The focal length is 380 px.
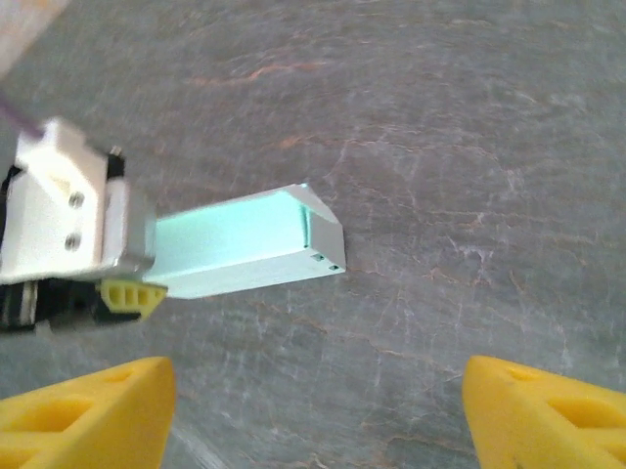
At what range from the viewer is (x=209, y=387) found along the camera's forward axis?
0.312 metres

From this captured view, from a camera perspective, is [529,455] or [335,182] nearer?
[529,455]

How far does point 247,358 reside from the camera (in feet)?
1.025

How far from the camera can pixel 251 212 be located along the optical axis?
0.761 ft

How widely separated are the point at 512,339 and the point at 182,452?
0.862 ft

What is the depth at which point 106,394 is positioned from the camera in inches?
2.83

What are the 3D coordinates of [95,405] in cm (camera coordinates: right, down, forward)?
(-4.0, 3.2, 6.8)

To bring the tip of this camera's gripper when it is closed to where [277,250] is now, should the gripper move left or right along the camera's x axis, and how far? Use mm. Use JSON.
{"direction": "left", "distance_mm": 24}

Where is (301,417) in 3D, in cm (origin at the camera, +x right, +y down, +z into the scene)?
(-1.1, 13.8, 28.2)

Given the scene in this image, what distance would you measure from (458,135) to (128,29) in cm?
50.5

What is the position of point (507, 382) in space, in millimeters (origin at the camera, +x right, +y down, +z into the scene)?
(38, 30, 75)

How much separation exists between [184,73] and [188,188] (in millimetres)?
174

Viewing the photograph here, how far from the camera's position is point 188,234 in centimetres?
24.2

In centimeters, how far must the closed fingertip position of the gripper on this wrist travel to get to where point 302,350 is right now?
21.7

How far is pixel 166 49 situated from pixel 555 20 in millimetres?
453

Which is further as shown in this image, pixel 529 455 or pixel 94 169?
pixel 94 169

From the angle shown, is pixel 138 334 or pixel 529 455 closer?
pixel 529 455

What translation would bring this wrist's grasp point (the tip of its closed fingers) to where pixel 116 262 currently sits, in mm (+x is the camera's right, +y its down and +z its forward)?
(-90, -21, 78)

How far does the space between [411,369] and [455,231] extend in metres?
0.112

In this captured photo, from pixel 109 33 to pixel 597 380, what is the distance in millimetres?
708

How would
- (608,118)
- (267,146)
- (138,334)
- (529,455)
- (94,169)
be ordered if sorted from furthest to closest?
(267,146)
(138,334)
(608,118)
(94,169)
(529,455)

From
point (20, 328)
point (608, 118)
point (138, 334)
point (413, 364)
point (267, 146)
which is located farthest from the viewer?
point (267, 146)

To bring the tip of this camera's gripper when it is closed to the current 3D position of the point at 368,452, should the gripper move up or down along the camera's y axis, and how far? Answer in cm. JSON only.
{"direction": "down", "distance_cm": 11.7}

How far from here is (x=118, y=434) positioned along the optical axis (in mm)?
69

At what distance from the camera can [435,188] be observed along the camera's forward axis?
321 millimetres

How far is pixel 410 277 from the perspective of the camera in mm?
299

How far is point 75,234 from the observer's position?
17.0 cm
